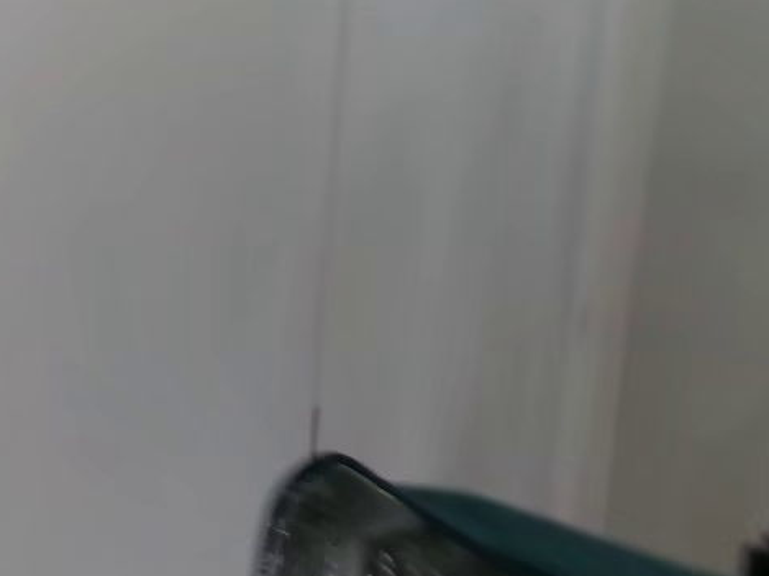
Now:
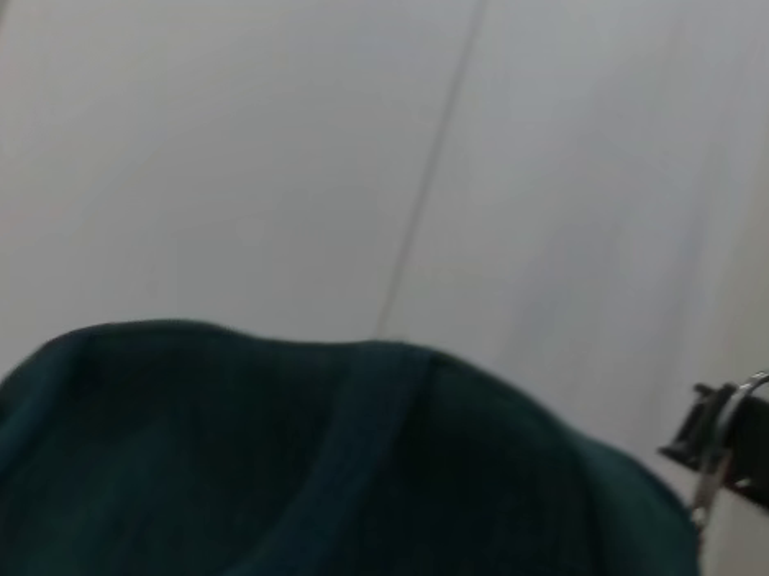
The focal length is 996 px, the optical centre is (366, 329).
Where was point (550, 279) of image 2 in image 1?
[483, 100]
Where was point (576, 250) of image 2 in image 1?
[502, 54]
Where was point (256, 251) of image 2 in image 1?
[190, 233]
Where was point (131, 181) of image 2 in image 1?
[23, 226]
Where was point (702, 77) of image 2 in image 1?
out of view
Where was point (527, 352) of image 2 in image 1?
[472, 190]
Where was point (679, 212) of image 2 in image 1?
out of view
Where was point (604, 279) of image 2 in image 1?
[530, 73]
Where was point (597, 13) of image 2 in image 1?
out of view
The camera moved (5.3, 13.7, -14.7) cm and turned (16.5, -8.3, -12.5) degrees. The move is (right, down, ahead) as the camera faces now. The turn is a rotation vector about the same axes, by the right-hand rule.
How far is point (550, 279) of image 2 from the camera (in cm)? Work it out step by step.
Match in image 1: (483, 100)
Lens distortion: small
Corrected for the turn = (483, 100) rotated by (-16.5, 8.3, 12.5) degrees = (645, 434)
Shift in y = 434 - 279 = 155 px
Pixels from centre = 434 - 329 = 105 px
Depth = (focal length * move down - pixels from centre * move ahead) / shift = (996 * 13.7 - 105 * (-14.7)) / 155 = (13645.2 - (-1543.5)) / 155 = 15188.7 / 155 = 98.0 cm
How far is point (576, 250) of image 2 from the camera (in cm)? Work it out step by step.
Match in image 1: (502, 54)
Lens distortion: small
Corrected for the turn = (502, 54) rotated by (-16.5, 8.3, 12.5) degrees = (672, 393)
Shift in y = 393 - 250 = 143 px
Pixels from centre = 393 - 329 = 64 px
Depth = (focal length * move down - pixels from centre * move ahead) / shift = (996 * 13.7 - 64 * (-14.7)) / 143 = (13645.2 - (-940.8)) / 143 = 14586 / 143 = 102.0 cm
